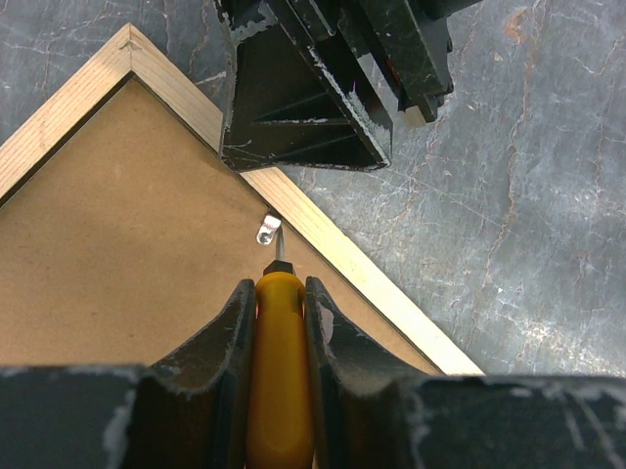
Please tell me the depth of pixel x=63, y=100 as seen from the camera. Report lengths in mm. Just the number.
178
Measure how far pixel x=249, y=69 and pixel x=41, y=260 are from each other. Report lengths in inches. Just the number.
5.3
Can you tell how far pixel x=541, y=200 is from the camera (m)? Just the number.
0.257
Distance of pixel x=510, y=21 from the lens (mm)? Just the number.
247
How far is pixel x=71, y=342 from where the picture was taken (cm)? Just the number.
19.2
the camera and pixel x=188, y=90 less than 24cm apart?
yep
